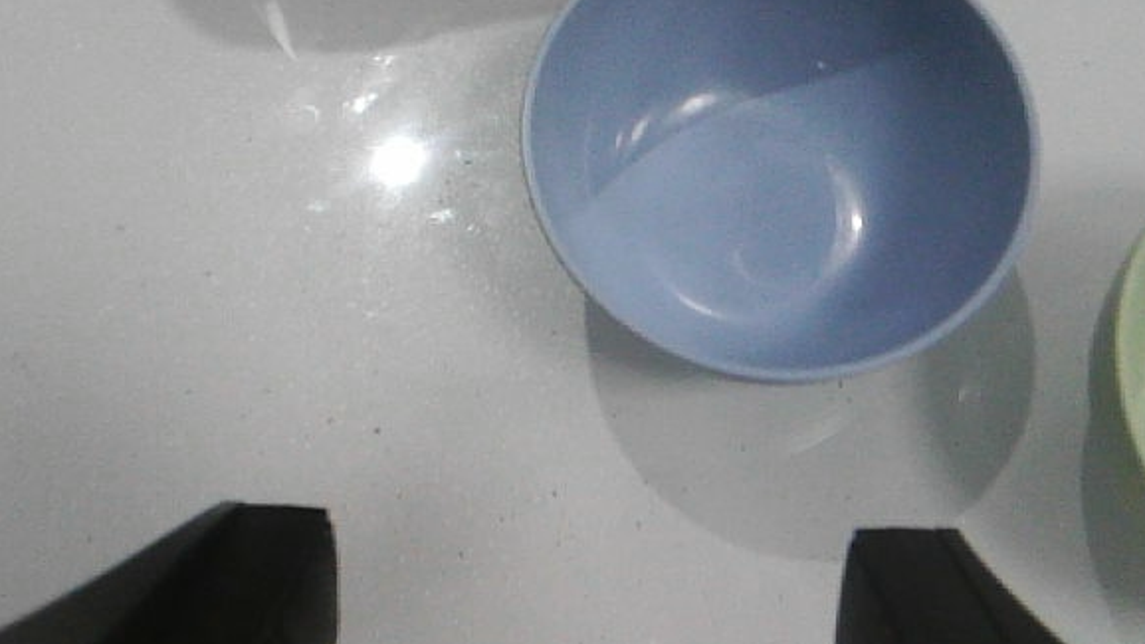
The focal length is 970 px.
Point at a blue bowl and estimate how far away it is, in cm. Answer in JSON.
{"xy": [779, 141], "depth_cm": 31.3}
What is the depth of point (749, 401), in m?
0.291
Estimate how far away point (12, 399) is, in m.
0.291
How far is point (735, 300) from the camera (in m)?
0.300
